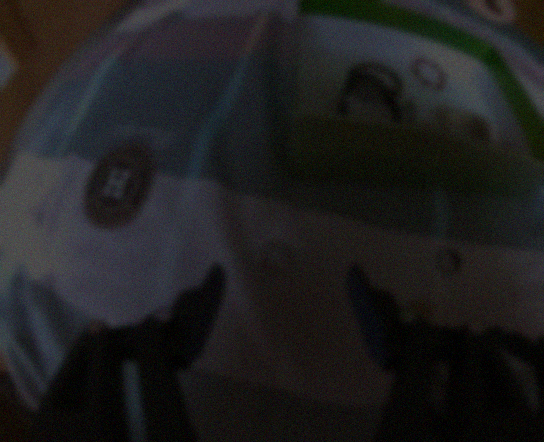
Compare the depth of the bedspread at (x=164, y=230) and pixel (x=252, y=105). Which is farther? Pixel (x=252, y=105), it's more distant.
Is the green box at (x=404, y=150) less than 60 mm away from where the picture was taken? No.
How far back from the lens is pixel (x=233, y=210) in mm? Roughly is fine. It's about 174 mm away.
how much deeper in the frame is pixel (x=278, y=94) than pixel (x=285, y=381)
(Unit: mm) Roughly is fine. by 71 mm
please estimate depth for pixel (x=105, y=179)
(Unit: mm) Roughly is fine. Around 187 mm.
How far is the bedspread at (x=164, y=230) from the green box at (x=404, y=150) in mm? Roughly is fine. That's roughly 173 mm.
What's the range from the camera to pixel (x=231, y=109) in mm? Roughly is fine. Approximately 204 mm.
